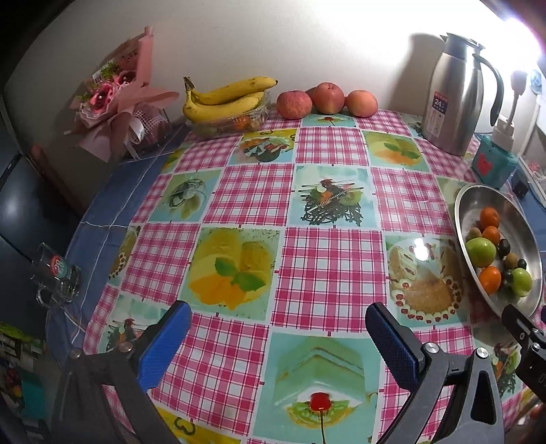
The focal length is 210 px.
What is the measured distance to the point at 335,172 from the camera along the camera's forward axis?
1.008 feet

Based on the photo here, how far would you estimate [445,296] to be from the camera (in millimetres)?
184

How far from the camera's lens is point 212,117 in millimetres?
373

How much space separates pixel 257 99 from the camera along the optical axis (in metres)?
0.378

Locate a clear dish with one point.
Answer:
(232, 125)

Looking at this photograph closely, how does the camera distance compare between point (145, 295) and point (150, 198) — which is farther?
point (150, 198)

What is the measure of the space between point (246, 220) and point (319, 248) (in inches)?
4.19

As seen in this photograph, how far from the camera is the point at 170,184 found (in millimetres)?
363

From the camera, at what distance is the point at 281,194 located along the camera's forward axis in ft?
0.985

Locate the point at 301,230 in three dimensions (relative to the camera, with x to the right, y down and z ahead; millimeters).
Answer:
(32, -13, 263)

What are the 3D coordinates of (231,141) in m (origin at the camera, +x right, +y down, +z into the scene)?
(-0.095, -0.208, 0.399)

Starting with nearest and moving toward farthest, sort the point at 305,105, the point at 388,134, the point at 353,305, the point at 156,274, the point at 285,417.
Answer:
1. the point at 285,417
2. the point at 353,305
3. the point at 156,274
4. the point at 388,134
5. the point at 305,105

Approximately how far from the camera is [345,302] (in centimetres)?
20.7

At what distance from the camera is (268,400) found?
161mm

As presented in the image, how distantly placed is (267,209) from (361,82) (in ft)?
1.341

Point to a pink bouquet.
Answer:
(116, 96)

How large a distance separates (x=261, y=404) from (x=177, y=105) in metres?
0.700

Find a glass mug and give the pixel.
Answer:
(56, 277)

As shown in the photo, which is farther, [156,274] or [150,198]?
[150,198]

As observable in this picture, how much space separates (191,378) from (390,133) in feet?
1.733
